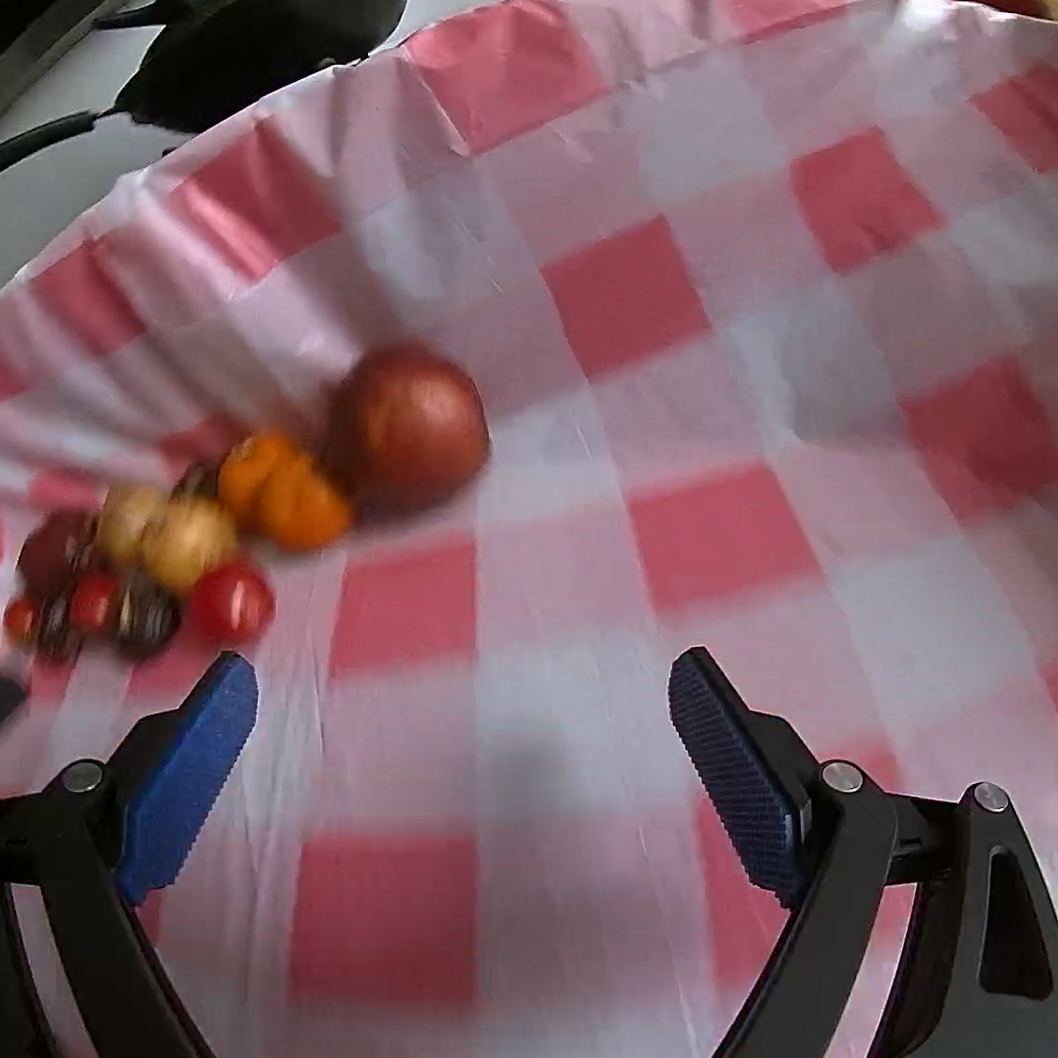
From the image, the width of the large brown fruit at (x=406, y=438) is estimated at 59 mm.
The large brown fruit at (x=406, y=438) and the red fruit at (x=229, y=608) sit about 91 mm from each other.
